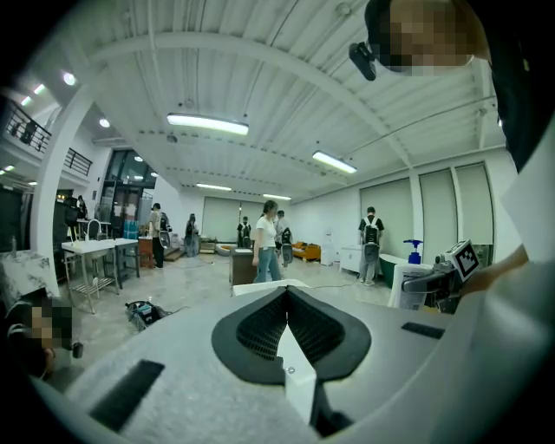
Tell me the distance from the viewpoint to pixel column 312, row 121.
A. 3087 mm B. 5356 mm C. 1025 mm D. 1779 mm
D
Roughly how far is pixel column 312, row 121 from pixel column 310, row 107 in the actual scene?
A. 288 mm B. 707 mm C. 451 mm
A
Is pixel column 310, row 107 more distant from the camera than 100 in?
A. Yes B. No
B
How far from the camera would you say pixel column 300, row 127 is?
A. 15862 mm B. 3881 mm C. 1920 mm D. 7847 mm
C
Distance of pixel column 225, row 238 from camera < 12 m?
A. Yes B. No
A
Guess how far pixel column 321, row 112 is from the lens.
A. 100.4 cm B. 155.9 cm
B
